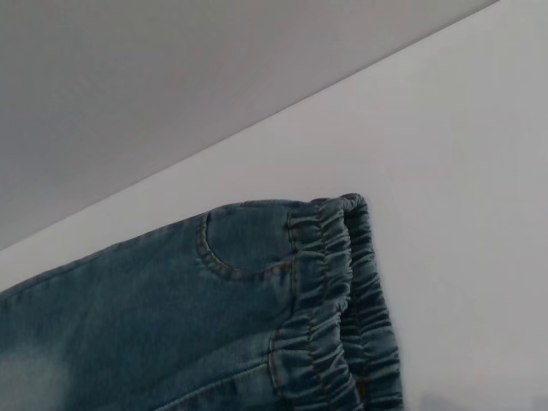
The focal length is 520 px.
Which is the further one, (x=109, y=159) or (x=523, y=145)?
(x=109, y=159)

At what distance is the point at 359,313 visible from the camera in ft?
1.192

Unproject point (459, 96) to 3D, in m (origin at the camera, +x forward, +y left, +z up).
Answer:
(0.422, -0.145, 0.090)

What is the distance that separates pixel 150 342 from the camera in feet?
1.452

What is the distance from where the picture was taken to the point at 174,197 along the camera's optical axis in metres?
0.538

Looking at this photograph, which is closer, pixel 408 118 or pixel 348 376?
pixel 348 376

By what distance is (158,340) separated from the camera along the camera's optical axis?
0.438 metres

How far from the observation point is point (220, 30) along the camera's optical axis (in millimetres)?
406

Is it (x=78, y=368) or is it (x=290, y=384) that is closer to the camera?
(x=290, y=384)

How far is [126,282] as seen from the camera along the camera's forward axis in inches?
19.55

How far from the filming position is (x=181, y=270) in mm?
464

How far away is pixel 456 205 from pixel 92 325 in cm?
34.4

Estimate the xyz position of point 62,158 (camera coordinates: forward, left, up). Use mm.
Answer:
(512, 212, 47)

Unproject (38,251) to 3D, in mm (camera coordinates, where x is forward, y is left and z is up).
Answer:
(614, 284, -52)

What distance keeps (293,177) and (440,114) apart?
0.445 feet

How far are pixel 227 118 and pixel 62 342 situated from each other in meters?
0.267

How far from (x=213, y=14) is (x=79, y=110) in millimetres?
154

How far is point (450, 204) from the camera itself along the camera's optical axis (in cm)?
37.5

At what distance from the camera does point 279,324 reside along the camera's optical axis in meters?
0.369

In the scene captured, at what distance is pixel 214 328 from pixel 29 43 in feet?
0.840

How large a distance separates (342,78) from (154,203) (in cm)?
23.2
